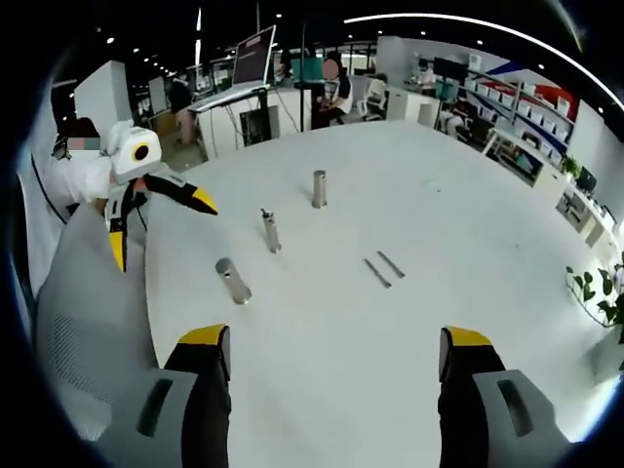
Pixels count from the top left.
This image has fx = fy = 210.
Operator: What depth would a depth sensor at the camera report for the surface at (190,328)?
Robot: ~196 mm
Operator: In three-dimensional space, how far apart are the surface at (190,315) and the surface at (190,328)?
Robot: ~18 mm
Operator: From this vantage point, how far off is the surface at (171,140)?
Robot: ~3300 mm
Operator: need distance the surface at (438,112) to the surface at (310,141)
Robot: ~3811 mm
Operator: Between the surface at (310,141) and the surface at (455,255), which is at greater depth?
Robot: the surface at (310,141)
Operator: What's the 3D distance the surface at (171,140) to the surface at (455,255)?
Robot: ~5245 mm
Operator: Quick sanity check: the surface at (241,163) more than 1000 mm out from the camera? Return a boolean.
Robot: false
